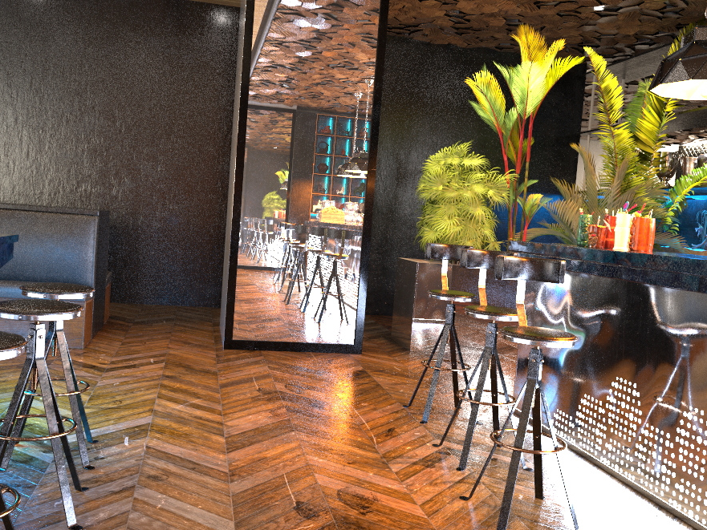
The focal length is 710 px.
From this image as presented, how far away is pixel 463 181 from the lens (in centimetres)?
687

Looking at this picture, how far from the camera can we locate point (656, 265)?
3247 mm

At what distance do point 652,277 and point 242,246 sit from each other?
12.5ft

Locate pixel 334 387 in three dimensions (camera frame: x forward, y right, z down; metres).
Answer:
(5.16, -0.14, 0.89)

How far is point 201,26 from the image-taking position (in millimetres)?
8694

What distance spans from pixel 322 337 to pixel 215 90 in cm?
390

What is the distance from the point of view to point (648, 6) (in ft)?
23.9

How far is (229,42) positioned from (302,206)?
345 cm

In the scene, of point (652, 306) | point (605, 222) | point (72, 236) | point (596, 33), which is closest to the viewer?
point (652, 306)

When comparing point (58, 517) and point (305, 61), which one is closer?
point (58, 517)

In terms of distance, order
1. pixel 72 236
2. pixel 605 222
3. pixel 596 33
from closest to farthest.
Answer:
pixel 605 222, pixel 72 236, pixel 596 33

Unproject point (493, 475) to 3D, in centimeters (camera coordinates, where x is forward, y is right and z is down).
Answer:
(354, 70, 105)

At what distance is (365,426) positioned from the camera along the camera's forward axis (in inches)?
166

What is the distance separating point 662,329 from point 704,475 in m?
0.68

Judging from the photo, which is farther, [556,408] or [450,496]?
[556,408]

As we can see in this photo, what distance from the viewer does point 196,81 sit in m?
8.73

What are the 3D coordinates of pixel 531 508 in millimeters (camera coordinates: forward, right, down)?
(3150, 792, 1084)

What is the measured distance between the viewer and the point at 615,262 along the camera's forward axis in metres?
3.57

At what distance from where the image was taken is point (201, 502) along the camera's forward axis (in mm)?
2954

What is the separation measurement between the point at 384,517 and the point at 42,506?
53.7 inches

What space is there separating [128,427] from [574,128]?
7835 mm

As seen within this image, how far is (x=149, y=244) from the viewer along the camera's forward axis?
28.7 feet
